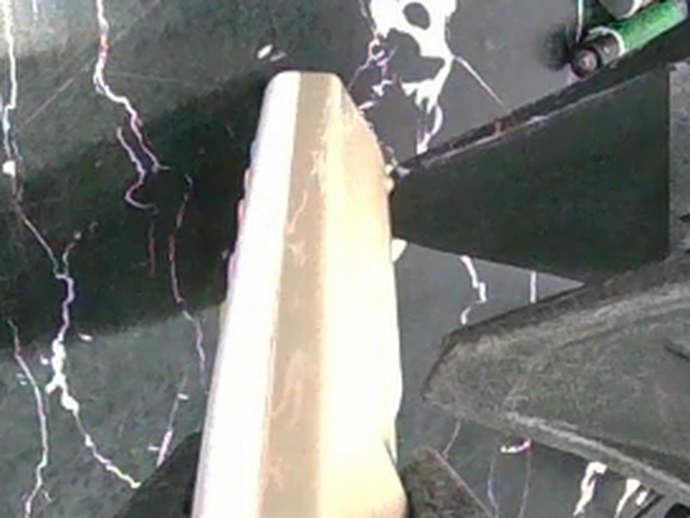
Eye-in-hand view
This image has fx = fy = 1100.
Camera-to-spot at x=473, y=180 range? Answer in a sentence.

It's about 7.8 inches away.

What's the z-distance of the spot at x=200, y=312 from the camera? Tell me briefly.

8.3 inches, roughly.

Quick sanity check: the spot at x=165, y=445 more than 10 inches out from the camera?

No

